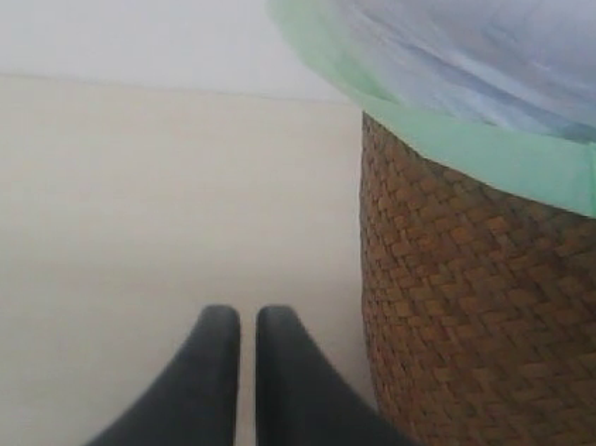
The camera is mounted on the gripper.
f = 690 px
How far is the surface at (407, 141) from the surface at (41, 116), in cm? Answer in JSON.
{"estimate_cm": 45.9}
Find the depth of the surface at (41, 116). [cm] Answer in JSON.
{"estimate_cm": 58.9}
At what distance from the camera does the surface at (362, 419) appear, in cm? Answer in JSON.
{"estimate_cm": 8.6}
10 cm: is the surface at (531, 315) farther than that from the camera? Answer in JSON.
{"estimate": true}
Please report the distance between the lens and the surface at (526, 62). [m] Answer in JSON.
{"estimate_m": 0.177}
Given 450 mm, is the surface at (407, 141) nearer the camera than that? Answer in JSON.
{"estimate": true}
